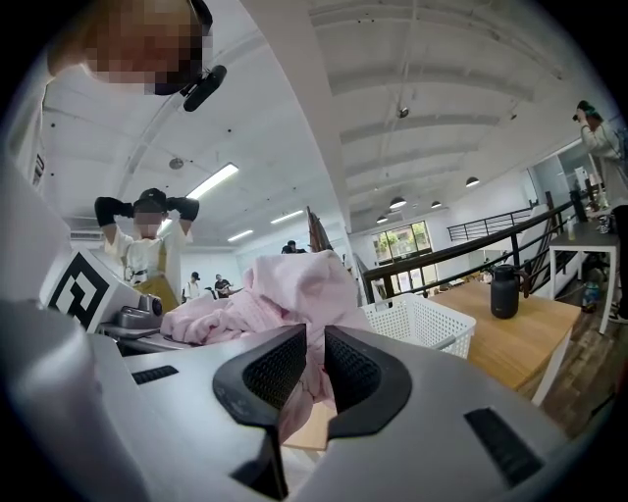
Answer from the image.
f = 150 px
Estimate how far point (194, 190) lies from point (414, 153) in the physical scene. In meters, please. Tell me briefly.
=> It comes to 5.80 meters.
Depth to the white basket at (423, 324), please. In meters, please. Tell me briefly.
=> I'd say 0.45 meters.
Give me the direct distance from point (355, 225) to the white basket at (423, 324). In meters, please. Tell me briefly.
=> Roughly 6.73 meters.
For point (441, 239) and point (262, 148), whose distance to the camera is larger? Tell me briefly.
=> Point (441, 239) is further.
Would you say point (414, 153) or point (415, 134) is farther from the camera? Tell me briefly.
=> Point (414, 153) is the more distant one.
